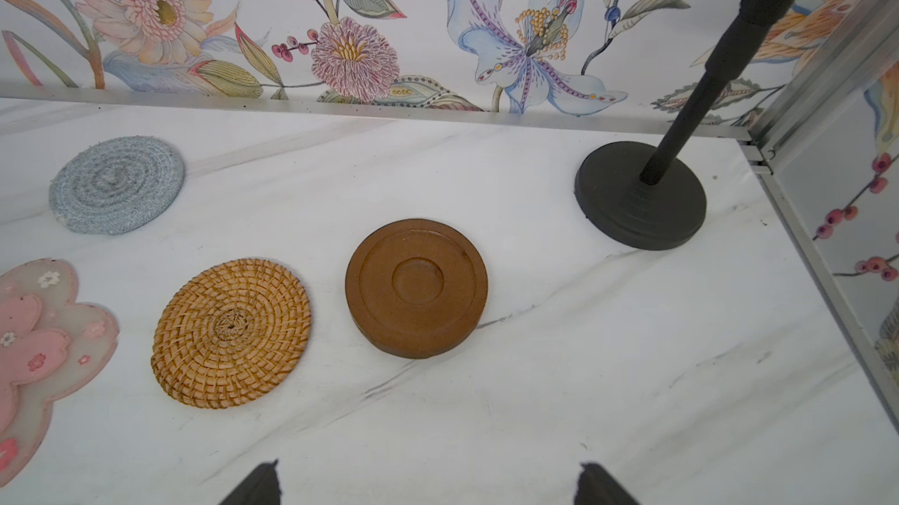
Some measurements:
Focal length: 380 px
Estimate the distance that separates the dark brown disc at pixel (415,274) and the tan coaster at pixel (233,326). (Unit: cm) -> 13.6 cm
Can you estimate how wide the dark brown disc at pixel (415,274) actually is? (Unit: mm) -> 108 mm
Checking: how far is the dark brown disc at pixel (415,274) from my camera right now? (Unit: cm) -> 29.9 cm
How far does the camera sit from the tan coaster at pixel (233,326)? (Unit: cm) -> 27.3 cm
